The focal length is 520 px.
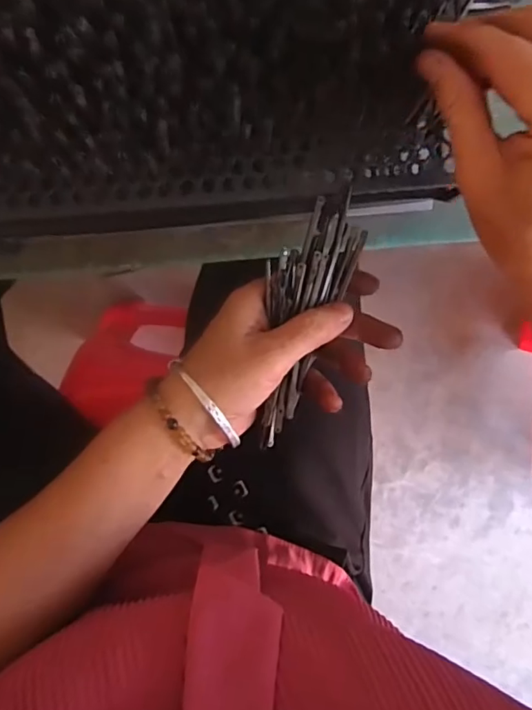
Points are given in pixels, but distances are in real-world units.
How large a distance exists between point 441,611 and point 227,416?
1.11m

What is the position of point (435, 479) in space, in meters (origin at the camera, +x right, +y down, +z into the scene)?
(0.355, 0.260, 1.091)

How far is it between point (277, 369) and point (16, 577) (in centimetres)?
18.7

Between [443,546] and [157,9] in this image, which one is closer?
[157,9]

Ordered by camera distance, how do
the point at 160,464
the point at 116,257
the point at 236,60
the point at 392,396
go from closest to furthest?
the point at 236,60 < the point at 160,464 < the point at 116,257 < the point at 392,396

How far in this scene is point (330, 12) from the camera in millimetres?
260

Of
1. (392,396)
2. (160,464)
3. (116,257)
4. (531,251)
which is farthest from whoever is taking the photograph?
(392,396)

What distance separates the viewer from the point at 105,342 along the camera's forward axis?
2.157 ft

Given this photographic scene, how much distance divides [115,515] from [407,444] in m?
0.87

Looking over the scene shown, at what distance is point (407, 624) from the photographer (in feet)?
3.78

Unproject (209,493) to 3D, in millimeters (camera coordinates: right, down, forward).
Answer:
(-45, 110, 414)

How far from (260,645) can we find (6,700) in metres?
0.12

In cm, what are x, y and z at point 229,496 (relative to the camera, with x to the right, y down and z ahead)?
(-2.9, 11.2, 41.3)

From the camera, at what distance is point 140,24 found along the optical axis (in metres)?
0.25

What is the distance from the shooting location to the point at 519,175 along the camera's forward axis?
222 mm

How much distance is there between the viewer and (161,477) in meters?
0.30

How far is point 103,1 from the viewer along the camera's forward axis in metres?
0.25

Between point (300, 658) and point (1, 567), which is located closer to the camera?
point (300, 658)

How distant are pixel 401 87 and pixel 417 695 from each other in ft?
0.98

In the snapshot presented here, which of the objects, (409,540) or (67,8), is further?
(409,540)

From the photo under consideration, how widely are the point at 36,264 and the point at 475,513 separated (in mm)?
1013

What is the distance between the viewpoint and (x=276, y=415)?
304 mm

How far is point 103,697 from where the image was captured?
23.9 centimetres
